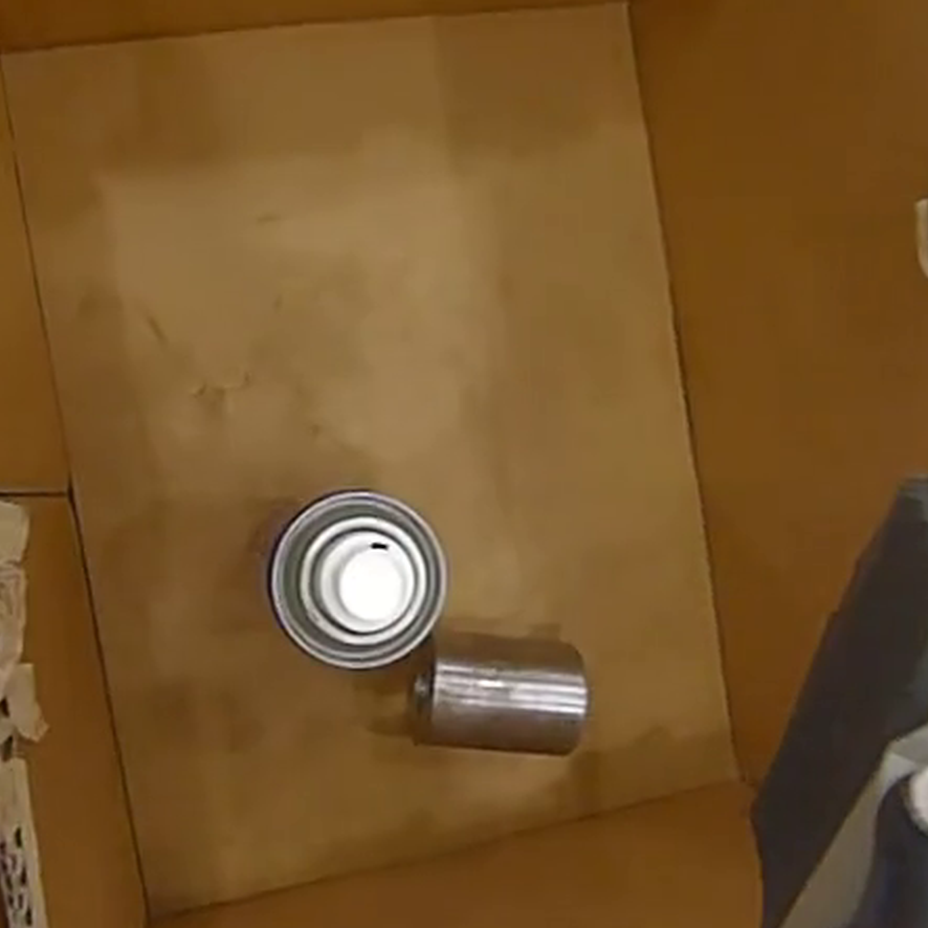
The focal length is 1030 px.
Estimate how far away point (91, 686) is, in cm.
31.5
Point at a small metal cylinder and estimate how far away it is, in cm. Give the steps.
Pixel: (487, 690)
Edge pixels: (416, 685), (587, 700)
Size in pixels = sqrt((587 - 416)^2 + (700 - 685)^2) = 172 px
Actual size: about 5.6 cm
Distance = focal length * actual size / size in pixels = 1030 * 5.6 / 172 = 33.5 cm
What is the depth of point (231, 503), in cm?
35.0
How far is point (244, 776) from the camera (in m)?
0.350
